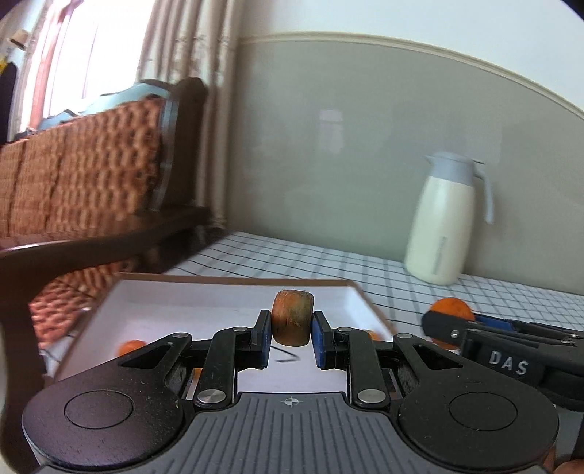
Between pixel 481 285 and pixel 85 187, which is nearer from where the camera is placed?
pixel 481 285

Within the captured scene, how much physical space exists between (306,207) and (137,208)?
0.410 meters

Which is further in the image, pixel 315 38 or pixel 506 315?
pixel 315 38

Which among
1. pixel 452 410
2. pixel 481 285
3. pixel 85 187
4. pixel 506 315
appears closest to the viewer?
pixel 452 410

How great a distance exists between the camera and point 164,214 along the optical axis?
52.8cm

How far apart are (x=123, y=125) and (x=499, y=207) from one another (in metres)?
0.987

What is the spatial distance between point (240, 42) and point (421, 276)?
2.514ft

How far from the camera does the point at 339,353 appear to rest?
94mm

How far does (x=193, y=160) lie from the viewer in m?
0.634

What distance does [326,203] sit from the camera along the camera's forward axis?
2.180ft

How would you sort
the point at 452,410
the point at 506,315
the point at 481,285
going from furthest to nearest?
1. the point at 481,285
2. the point at 506,315
3. the point at 452,410

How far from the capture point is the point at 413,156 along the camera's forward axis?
22.75 inches

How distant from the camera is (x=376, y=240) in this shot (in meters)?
0.655

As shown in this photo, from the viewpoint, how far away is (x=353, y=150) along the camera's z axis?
0.613 metres

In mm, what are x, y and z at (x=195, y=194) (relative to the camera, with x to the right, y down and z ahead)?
(-256, -152, 678)

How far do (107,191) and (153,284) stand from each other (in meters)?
0.408

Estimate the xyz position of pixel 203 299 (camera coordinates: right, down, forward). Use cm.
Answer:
(-11.9, 6.4, 34.8)

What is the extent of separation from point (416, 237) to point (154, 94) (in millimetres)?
733

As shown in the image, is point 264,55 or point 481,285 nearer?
point 481,285

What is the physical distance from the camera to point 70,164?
1.996 feet

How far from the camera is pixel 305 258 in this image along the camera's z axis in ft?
1.916

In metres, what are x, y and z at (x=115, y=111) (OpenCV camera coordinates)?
(-0.485, -0.385, 0.557)

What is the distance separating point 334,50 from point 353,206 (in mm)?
415
